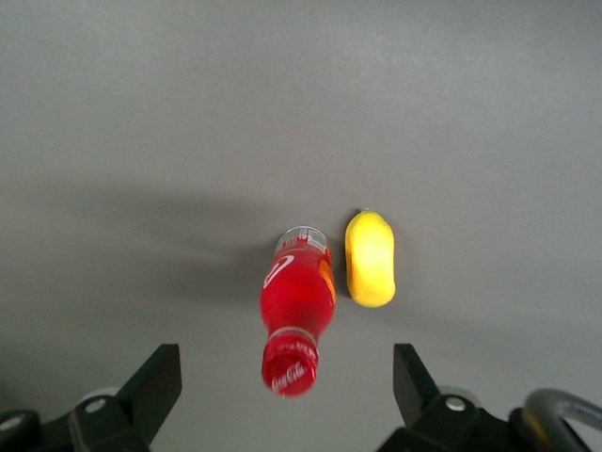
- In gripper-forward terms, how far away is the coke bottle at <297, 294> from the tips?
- approximately 6.4 centimetres
